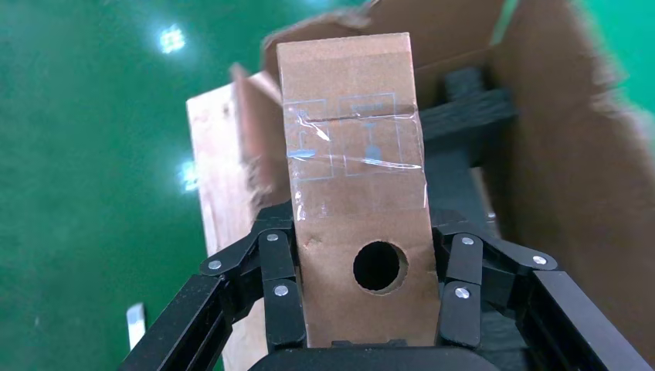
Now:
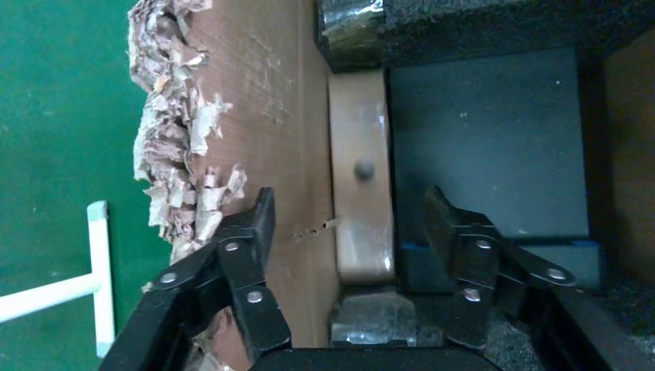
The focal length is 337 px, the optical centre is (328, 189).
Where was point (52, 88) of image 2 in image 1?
[145, 227]
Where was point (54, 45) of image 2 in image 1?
[148, 199]
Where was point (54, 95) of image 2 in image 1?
[147, 231]
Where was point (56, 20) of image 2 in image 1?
[150, 184]
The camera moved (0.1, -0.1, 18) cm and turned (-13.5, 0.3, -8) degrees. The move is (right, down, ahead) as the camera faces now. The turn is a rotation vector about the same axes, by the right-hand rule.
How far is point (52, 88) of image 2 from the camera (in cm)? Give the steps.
Same point in image 1: (145, 227)
Lens distortion: small
Without the rotation = (145, 227) rotated by (13.5, -0.3, 8) degrees = (143, 121)
Shift in x = 143 - 52 = 91 px
Pixels from centre = 143 - 328 = -185 px
Depth = (focal length * move right - pixels from centre * move ahead) / shift = (337 * 0.1 - (-185) * 18) / 91 = (33.7 - (-3330)) / 91 = 3363.7 / 91 = 37.0 cm
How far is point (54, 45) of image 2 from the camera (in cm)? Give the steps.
Same point in image 1: (148, 199)
Lens distortion: small
Without the rotation = (148, 199) rotated by (13.5, -0.3, 8) degrees = (146, 92)
Shift in x = 146 - 54 = 92 px
Pixels from centre = 146 - 328 = -182 px
Depth = (focal length * move right - pixels from centre * move ahead) / shift = (337 * 0.1 - (-182) * 18) / 92 = (33.7 - (-3276)) / 92 = 3309.7 / 92 = 36.0 cm
